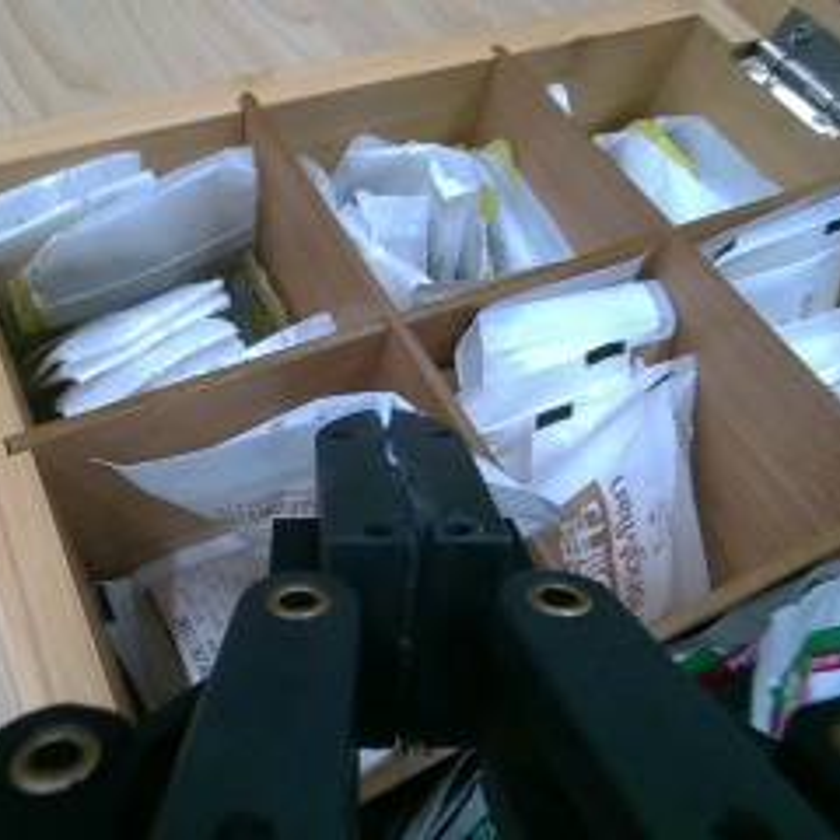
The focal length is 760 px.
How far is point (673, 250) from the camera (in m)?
0.164
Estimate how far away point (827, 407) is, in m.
0.145
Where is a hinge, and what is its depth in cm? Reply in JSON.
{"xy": [799, 61], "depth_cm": 20.5}
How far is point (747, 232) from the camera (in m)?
0.173
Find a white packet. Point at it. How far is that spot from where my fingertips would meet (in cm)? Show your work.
Where the fingertips would meet: pixel (380, 464), depth: about 11.2 cm
White packet: pixel (106, 264), depth: about 16.7 cm
Forward = object depth - fingertip depth = 16.7 - 11.2 = 5.5 cm
Right of the fingertips: about -5.6 cm
Down from the fingertips: about -4.1 cm
Distance = sqrt(forward^2 + right^2 + down^2) = sqrt(5.5^2 + (-5.6)^2 + (-4.1)^2) = 8.9 cm
